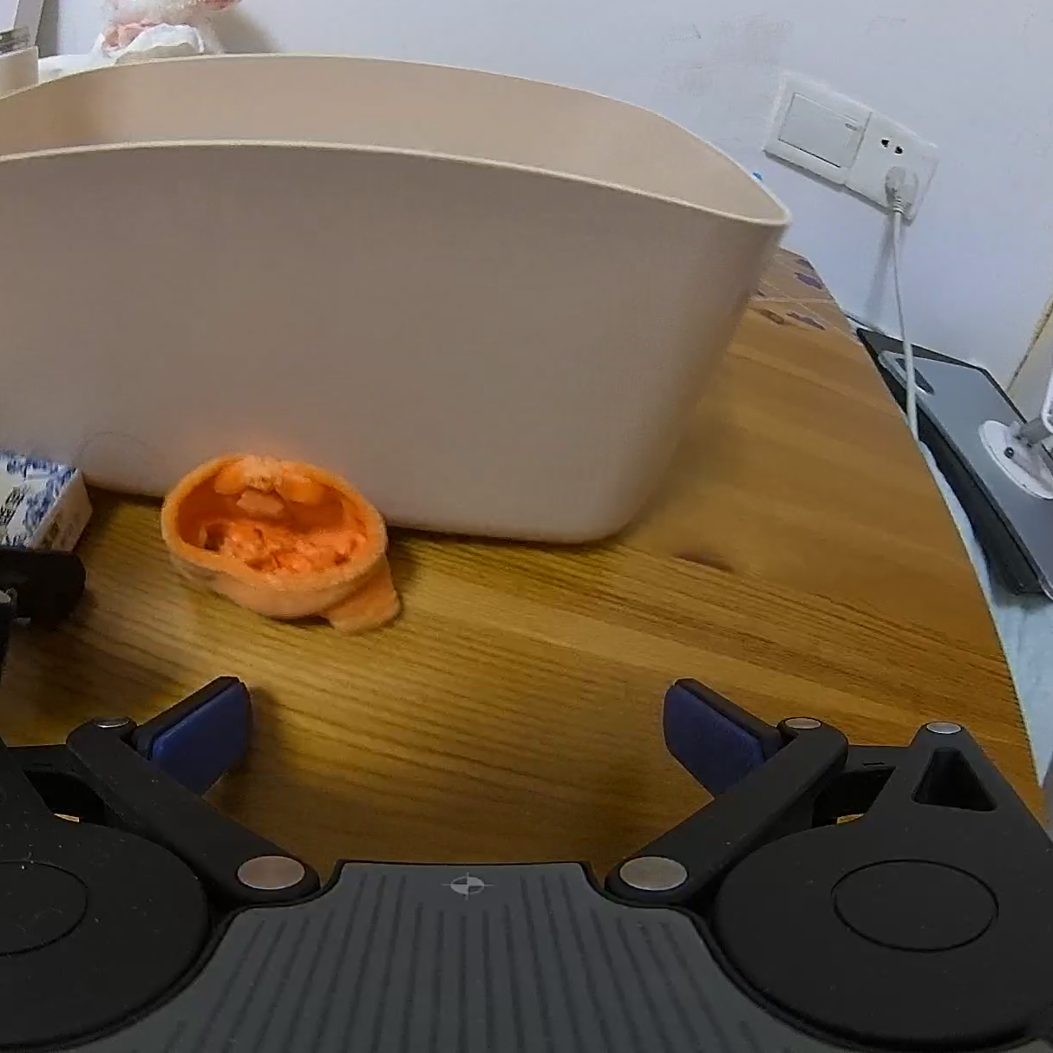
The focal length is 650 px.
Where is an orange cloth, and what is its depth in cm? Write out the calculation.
Location: (284, 538)
Edge pixels: (269, 616), (299, 462)
Apparent size = √((299 − 269)² + (616 − 462)²) = 157 px
True size ≈ 4.1 cm
Depth = focal length × true size ÷ apparent size = 650 × 4.1 ÷ 157 = 17.0 cm
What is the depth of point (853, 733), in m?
0.176
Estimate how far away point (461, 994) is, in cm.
4.2
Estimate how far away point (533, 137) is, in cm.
27.0
